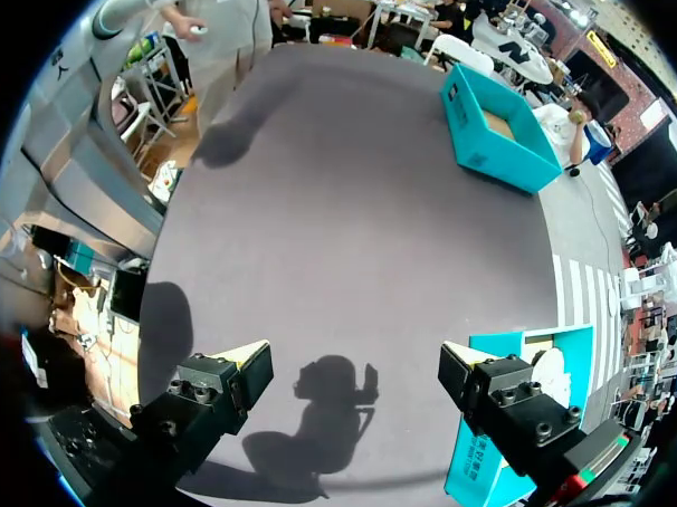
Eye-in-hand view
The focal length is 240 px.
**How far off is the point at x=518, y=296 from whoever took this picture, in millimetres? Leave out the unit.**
414

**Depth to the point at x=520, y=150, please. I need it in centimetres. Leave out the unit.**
39.0

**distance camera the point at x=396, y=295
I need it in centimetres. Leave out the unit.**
39.3

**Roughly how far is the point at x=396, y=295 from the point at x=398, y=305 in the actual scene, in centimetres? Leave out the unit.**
1.8

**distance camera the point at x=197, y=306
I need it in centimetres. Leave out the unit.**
35.3

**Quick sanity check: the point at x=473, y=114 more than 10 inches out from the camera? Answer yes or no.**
Yes

